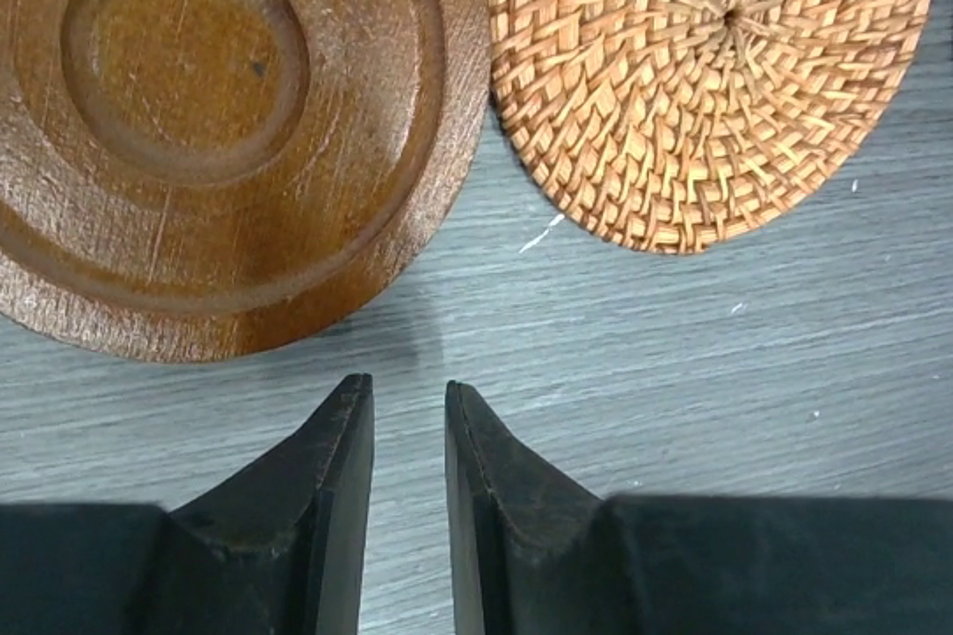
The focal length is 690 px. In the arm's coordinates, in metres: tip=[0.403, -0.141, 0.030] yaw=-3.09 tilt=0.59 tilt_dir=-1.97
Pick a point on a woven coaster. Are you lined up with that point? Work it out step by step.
Woven coaster: pixel (705, 44)
Spot straight below the gripper: (391, 368)
Error right in the image ≈ 0.066 m
Error up in the image ≈ 0.071 m
Image right, in the arm's axes = (cos(yaw), sin(yaw)) = (cos(-3.09), sin(-3.09)) = (-0.999, -0.052)
Image up, in the arm's axes = (-sin(yaw), cos(yaw)) = (0.052, -0.999)
Move = error right × image right + error up × image up = 0.066 × (-0.999, -0.052) + 0.071 × (0.052, -0.999) = (-0.062, -0.074) m
Target = tip + move = (0.403, -0.141) + (-0.062, -0.074) = (0.341, -0.215) m
Length of the move = √((-0.062)² + (-0.074)²) = 0.097 m
Lined up (within 0.02 m)? 0.097 ≥ 0.02, so no
